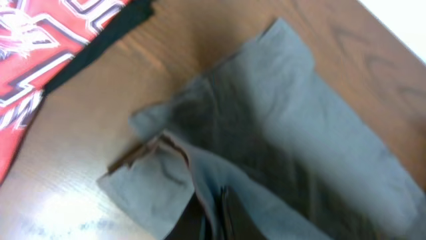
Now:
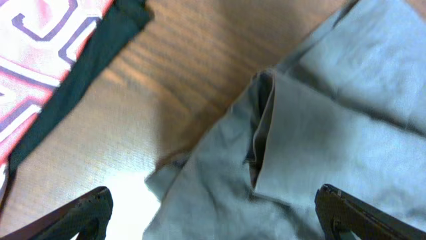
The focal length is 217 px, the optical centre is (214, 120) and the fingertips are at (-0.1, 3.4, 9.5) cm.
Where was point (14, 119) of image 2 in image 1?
[54, 60]
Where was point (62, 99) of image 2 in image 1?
[88, 53]
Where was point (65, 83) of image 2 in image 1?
[92, 43]
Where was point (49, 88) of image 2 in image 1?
[81, 44]
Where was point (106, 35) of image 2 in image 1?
[124, 18]
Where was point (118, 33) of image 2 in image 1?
[132, 19]
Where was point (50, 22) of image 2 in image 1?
[89, 2]
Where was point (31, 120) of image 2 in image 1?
[65, 62]
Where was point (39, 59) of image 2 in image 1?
[77, 24]
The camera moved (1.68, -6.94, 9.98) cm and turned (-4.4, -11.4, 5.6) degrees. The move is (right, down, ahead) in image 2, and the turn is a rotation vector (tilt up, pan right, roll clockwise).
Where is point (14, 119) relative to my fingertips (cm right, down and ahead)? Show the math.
Same point in image 1: (54, 60)
Lens distortion: small
With the camera's turn undone = (54, 60) rotated by (4.4, 11.4, -5.6) degrees = (105, 62)
Disparity in x = 105 - 14 = 91 px
Pixels from centre = 105 - 214 = -109 px
Depth = (focal length * move right - pixels from centre * move ahead) / disparity = (217 * 1.68 - (-109) * 9.98) / 91 = (364.56 - (-1087.82)) / 91 = 1452.38 / 91 = 16.0 cm
Right of the camera: about -14.9 cm
Down from the camera: about -0.1 cm
From the fingertips = (right, down, depth) - fingertips = (-14.9, -0.1, 16.0) - (-0.1, 3.4, 9.5) = (-14.8, -3.5, 6.5) cm
Between the fingers? no
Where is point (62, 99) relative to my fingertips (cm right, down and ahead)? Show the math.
Same point in image 1: (88, 53)
Lens distortion: small
With the camera's turn undone = (88, 53) rotated by (4.4, 11.4, -5.6) degrees = (132, 51)
Disparity in x = 132 - 62 = 70 px
Pixels from centre = 132 - 214 = -82 px
Depth = (focal length * move right - pixels from centre * move ahead) / disparity = (217 * 1.68 - (-82) * 9.98) / 70 = (364.56 - (-818.36)) / 70 = 1182.92 / 70 = 16.9 cm
Right of the camera = (x - centre x) * depth / focal length = (62 - 214) * 16.9 / 217 = -11.8 cm
Down from the camera = (y - centre y) * depth / focal length = (99 - 120) * 16.9 / 217 = -1.6 cm
From the fingertips = (right, down, depth) - fingertips = (-11.8, -1.6, 16.9) - (-0.1, 3.4, 9.5) = (-11.7, -5.0, 7.4) cm
Between the fingers? no
